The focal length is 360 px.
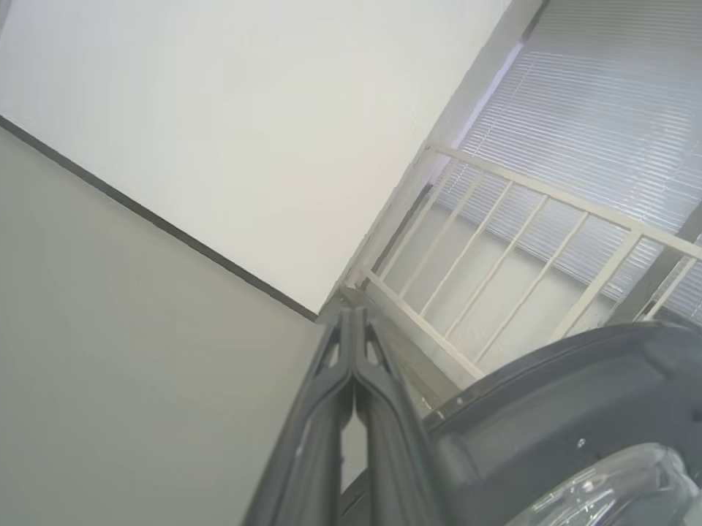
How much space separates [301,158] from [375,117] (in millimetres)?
327

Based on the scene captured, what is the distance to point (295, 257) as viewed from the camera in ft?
4.835

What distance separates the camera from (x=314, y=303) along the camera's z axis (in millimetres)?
1496

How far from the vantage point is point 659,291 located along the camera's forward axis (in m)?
1.041

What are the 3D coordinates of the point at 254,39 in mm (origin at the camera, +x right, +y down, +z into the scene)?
(-366, -846, 1324)

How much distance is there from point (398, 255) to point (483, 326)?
1.769 feet

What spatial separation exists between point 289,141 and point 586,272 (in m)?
1.179

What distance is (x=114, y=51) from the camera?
138.4cm

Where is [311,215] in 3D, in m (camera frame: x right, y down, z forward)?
(-0.160, -0.188, 1.441)

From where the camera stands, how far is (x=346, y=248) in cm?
145.4

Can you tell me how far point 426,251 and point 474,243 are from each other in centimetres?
22.8

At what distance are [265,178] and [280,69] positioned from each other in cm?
41.4

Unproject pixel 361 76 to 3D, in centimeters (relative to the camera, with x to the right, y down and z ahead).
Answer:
(3.9, -69.9, 131.7)

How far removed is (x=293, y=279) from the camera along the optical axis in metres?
1.487

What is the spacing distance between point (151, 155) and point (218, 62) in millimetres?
462

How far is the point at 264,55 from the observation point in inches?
52.49

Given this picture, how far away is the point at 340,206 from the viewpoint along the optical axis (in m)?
1.424

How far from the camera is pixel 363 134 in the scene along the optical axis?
1362mm
